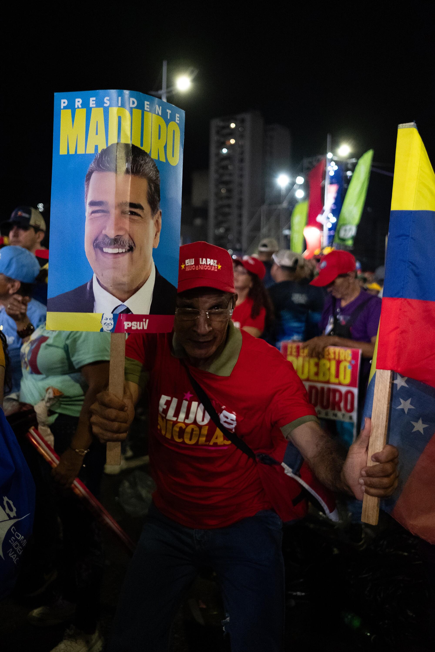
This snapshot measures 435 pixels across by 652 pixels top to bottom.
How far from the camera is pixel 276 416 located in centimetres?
224

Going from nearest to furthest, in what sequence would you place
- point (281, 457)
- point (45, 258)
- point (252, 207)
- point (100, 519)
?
point (281, 457) → point (100, 519) → point (45, 258) → point (252, 207)

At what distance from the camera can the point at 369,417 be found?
1.84 meters

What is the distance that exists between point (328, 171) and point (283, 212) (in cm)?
2821

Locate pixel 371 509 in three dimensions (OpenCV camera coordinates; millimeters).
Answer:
(540, 645, 1634)

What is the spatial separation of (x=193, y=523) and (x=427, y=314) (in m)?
1.47

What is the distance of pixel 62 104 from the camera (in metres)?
1.81

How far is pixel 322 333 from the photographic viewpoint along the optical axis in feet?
18.1

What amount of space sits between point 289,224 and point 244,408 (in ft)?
142

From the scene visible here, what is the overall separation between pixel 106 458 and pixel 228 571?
1.43 m

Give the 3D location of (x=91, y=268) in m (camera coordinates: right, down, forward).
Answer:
(-0.50, -0.23, 1.85)

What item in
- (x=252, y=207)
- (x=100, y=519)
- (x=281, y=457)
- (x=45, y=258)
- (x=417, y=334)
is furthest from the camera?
(x=252, y=207)

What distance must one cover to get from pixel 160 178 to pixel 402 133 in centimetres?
95

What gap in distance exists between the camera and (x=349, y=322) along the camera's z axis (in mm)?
4941

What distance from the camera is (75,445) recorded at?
7.95ft

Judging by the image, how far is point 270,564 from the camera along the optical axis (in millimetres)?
2158

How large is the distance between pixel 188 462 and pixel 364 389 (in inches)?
124

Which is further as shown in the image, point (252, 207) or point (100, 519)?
point (252, 207)

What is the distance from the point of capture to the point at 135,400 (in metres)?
2.26

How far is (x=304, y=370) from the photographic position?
4.78 m

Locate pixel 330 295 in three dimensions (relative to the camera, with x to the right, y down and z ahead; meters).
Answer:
(1.30, -0.35, 5.32)

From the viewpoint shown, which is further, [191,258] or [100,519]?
[100,519]

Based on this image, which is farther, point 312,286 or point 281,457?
point 312,286
